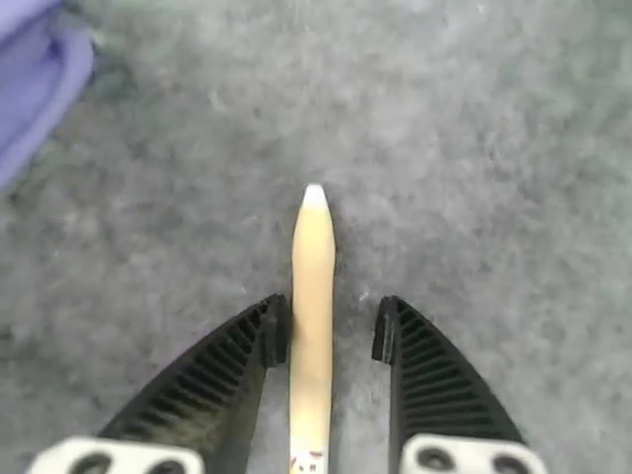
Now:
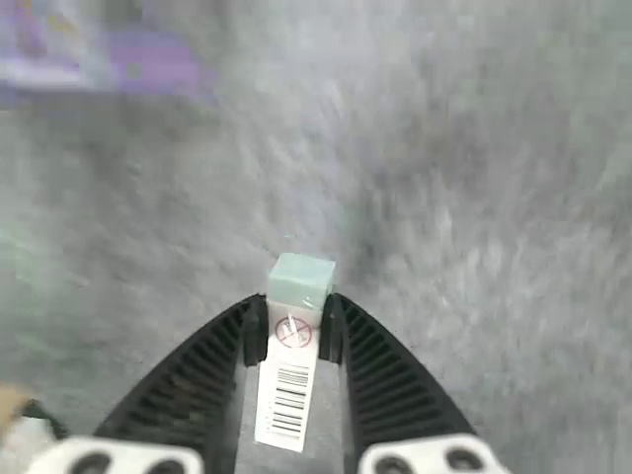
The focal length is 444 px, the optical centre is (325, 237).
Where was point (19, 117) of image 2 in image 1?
out of view
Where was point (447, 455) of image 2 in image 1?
on the gripper
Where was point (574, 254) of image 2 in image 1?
out of view
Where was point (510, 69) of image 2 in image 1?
out of view
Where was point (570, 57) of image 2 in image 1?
out of view
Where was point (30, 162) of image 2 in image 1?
out of view
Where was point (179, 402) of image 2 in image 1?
on the gripper
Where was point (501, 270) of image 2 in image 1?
out of view
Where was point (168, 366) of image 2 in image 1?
on the gripper
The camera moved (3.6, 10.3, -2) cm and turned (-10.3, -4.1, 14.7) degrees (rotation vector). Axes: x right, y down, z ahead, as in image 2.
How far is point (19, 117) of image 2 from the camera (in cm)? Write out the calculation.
Match in image 1: out of view, so can't triangulate
Depth ~ 16.5 cm
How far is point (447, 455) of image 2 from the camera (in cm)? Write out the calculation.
Match in image 1: it moves with the camera, so can't triangulate
Depth ~ 7.3 cm
